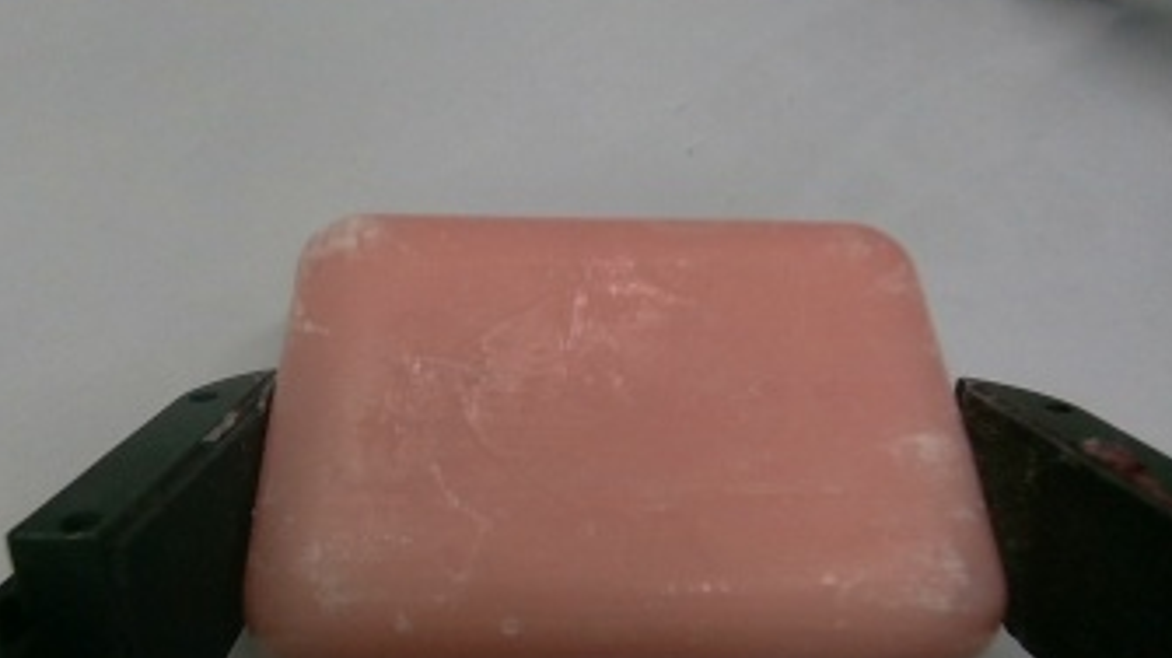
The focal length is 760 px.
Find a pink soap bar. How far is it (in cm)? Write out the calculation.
Location: (617, 474)
Edges: (267, 448), (967, 448)
Apparent span = 967 - 267 = 700 px
Actual span ≈ 7.2 cm
Depth = focal length × actual span / apparent span = 760 × 7.2 / 700 = 7.8 cm
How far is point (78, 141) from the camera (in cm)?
13.3
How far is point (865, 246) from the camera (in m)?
0.090
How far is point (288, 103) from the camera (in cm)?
13.9
